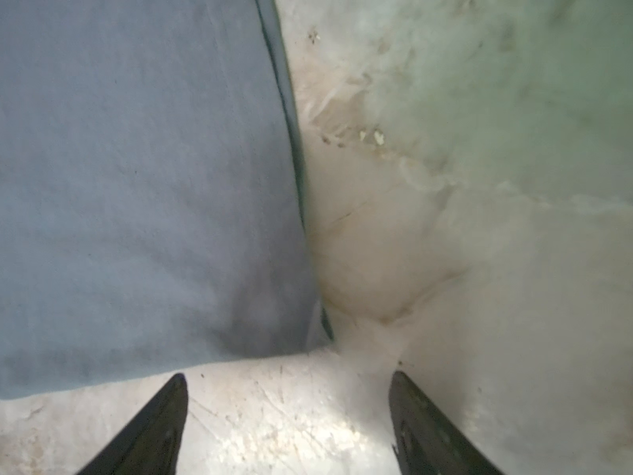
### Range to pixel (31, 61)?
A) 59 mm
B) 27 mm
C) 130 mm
C

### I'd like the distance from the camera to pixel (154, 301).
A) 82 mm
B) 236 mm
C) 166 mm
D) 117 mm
D

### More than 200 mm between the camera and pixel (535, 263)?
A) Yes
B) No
B

